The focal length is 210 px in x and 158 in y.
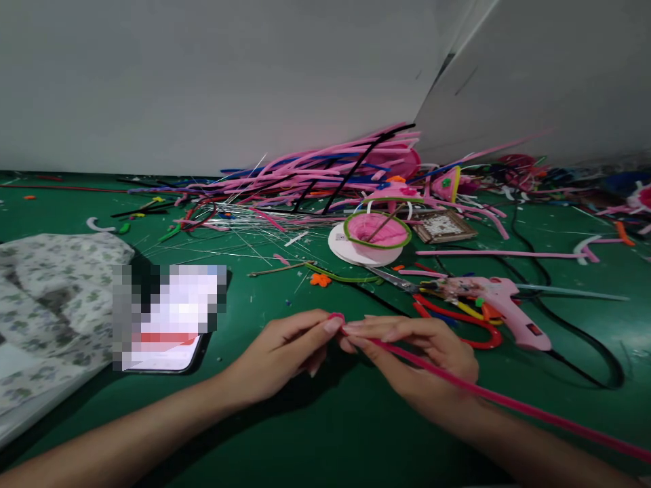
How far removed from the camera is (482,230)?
1.440 feet

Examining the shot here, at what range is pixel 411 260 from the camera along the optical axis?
0.356 metres

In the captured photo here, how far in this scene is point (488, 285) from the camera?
0.944 ft

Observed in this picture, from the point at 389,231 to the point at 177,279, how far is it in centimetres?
34.0

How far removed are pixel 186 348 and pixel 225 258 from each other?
0.511 ft

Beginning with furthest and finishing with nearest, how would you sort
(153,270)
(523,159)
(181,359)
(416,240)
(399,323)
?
(523,159)
(416,240)
(153,270)
(181,359)
(399,323)

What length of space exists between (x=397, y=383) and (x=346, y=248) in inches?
8.71

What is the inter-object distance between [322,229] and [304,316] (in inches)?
8.95

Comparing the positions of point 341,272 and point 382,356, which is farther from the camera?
point 341,272

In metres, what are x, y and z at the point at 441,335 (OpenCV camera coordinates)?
(0.081, 0.085, 0.157)

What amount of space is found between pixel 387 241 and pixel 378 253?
27 millimetres

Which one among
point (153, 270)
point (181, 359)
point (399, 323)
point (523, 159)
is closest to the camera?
point (399, 323)

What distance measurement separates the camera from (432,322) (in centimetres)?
16.0

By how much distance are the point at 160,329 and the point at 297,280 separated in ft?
0.691

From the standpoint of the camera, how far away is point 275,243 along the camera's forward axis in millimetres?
347

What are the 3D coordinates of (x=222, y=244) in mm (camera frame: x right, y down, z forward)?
(-170, 1, 334)

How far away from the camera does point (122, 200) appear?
386 mm

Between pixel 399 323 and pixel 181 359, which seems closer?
pixel 399 323

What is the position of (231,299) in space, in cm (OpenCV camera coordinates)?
(-12.6, 9.9, 27.0)

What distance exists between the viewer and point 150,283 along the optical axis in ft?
0.861

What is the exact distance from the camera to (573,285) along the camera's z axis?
36.5cm

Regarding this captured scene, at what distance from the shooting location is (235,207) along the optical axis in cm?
39.5

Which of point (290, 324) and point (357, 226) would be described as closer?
point (290, 324)
